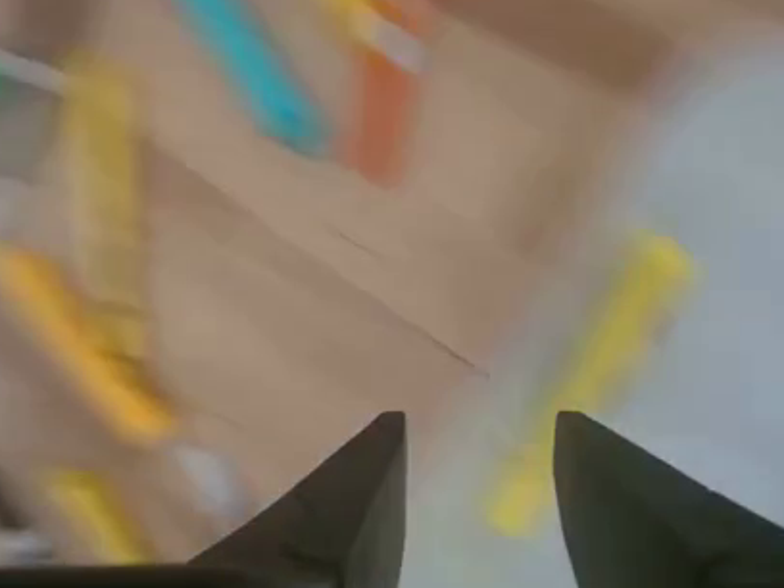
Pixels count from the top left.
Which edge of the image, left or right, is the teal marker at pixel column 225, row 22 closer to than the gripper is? left
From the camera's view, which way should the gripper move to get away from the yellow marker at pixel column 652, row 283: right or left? left
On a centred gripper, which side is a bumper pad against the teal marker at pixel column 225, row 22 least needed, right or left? right
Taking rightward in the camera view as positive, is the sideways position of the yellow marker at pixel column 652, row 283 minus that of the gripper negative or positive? positive
